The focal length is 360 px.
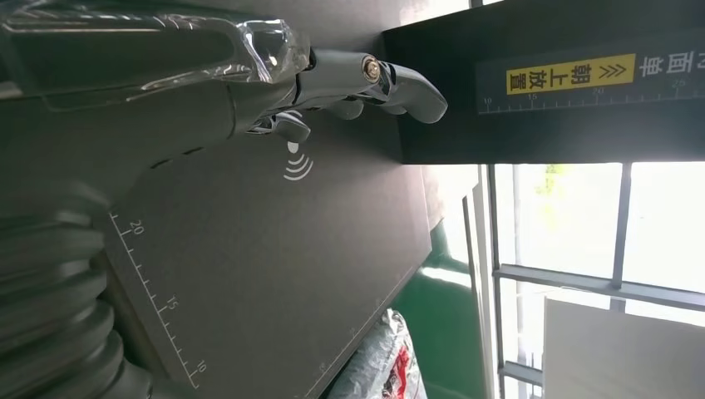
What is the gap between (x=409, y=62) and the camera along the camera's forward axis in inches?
15.26

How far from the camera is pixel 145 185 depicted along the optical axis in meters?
0.192

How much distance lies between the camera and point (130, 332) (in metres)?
0.187
